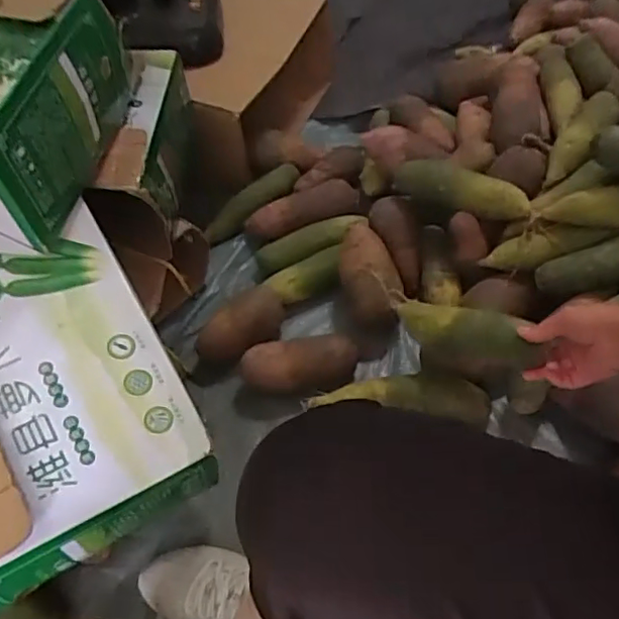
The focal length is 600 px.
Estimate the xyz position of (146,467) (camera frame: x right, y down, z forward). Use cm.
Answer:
(-15.3, 14.9, 55.8)

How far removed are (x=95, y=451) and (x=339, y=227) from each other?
519 millimetres

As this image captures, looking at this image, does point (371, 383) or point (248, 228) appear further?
point (248, 228)

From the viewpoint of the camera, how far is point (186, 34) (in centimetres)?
106.7

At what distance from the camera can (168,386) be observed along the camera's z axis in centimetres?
59.8

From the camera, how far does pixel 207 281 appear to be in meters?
1.001

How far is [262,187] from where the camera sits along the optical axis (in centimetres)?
99.8

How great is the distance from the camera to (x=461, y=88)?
1.135 meters

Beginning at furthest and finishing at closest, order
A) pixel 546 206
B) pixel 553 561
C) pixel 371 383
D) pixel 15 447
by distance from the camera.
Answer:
pixel 546 206 > pixel 371 383 > pixel 15 447 > pixel 553 561

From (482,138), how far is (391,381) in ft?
1.483

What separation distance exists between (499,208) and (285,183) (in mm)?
359

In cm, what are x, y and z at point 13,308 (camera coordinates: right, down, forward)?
(-29.9, 0.0, 61.4)

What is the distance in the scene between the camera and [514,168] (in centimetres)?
92.4

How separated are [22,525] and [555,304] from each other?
2.198ft

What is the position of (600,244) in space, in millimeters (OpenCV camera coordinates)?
(376, -83, 774)

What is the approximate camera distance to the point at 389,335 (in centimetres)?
84.3

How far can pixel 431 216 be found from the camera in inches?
35.61

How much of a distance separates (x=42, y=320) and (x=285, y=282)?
0.372 meters

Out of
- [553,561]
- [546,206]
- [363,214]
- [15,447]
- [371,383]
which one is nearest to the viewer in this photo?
[553,561]

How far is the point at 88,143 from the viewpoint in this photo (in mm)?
678

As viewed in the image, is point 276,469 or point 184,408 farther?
point 184,408

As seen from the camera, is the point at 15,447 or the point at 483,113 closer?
the point at 15,447

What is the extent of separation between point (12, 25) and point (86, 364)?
335 millimetres
